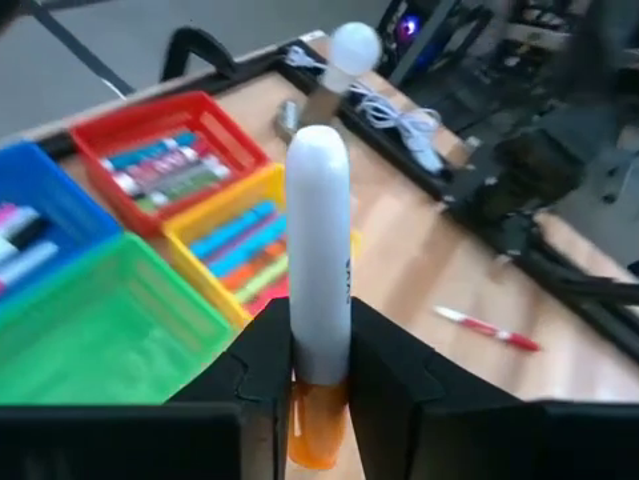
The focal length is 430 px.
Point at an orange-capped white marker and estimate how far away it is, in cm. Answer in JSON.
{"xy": [318, 159], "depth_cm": 6.6}
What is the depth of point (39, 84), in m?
1.574
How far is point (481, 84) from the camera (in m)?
2.594
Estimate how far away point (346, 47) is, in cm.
46.8
